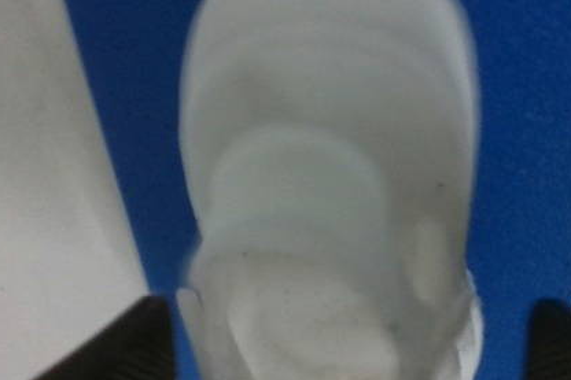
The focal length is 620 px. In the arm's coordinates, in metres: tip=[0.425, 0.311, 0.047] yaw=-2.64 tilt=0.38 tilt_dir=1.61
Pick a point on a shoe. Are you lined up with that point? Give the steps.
Shoe: pixel (328, 206)
Where the gripper would land: (359, 294)
Offset right in the image ≈ -0.009 m
Offset up in the image ≈ 0.013 m
Image right, in the arm's axes = (cos(yaw), sin(yaw)) = (cos(-2.64), sin(-2.64)) = (-0.877, -0.481)
Image up, in the arm's axes = (-sin(yaw), cos(yaw)) = (0.481, -0.877)
Move = offset right × image right + offset up × image up = -0.009 × (-0.877, -0.481) + 0.013 × (0.481, -0.877) = (0.014, -0.007) m
Goal = tip + move = (0.425, 0.311) + (0.014, -0.007) = (0.439, 0.304) m
Length of the move = √(0.014² + (-0.007)²) = 0.016 m
Lined up (within 0.02 m)? 0.016 < 0.02, so yes
